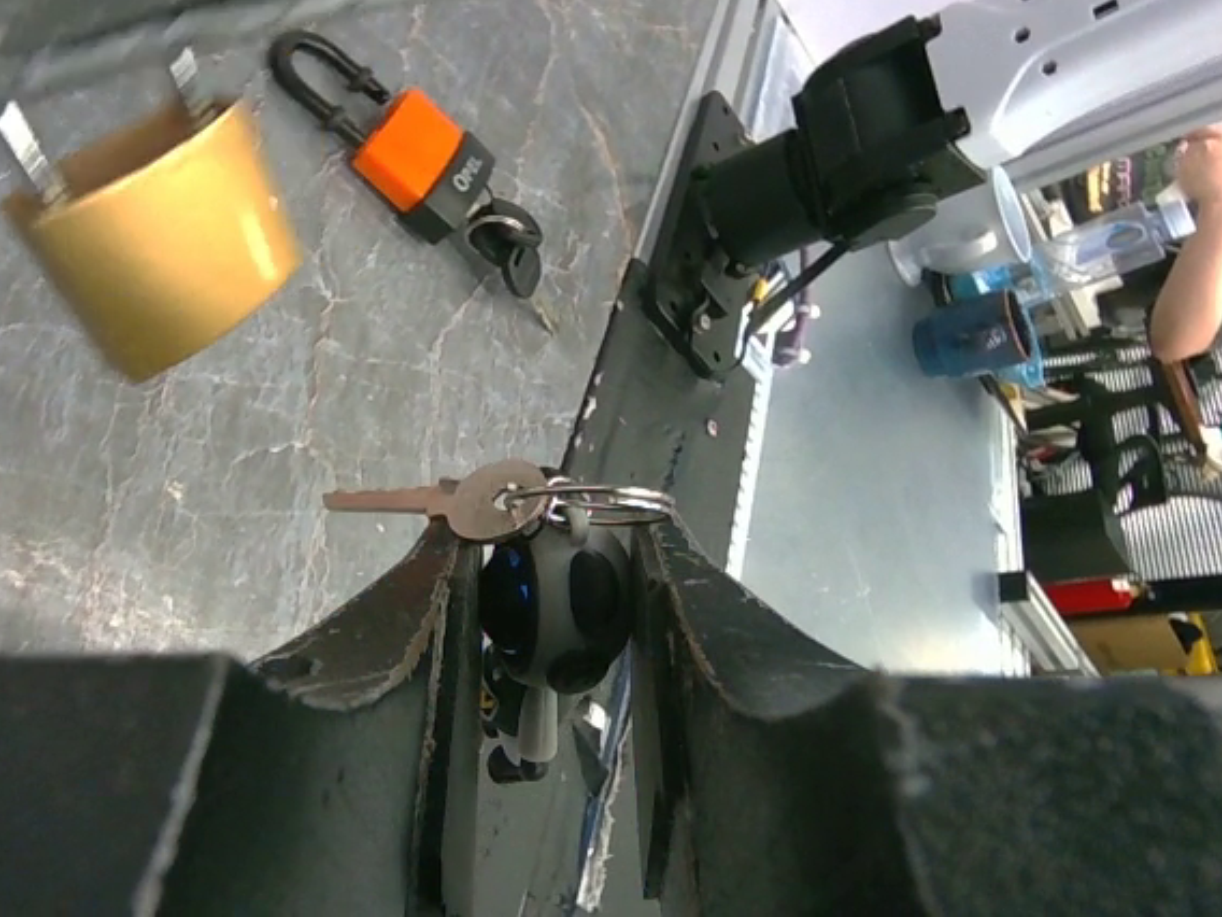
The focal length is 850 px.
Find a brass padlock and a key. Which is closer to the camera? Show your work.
Brass padlock: pixel (158, 229), depth ≈ 9.9 cm
Key: pixel (467, 502), depth ≈ 12.7 cm
Comparison: 9.9 < 12.7
Closer: brass padlock
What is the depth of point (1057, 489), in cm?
387.7
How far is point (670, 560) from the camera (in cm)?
10.6
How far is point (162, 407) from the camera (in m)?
0.23
